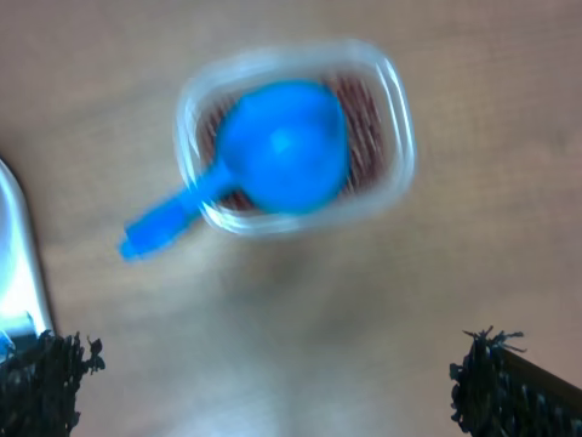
Depth to the surface at (62, 310), please.
32.8 cm
From where this photo was taken, how far away is the surface at (557, 119)?
36.2 cm
Which is farther out, the surface at (18, 415) or the surface at (326, 306)?
the surface at (326, 306)
How long would a straight line from the surface at (62, 310) to the surface at (18, 415) be?
29.6 cm
I want to know how far the surface at (244, 306) is from the camera.
34.3 cm
What's the camera's distance to the surface at (452, 382)?
36.5 cm
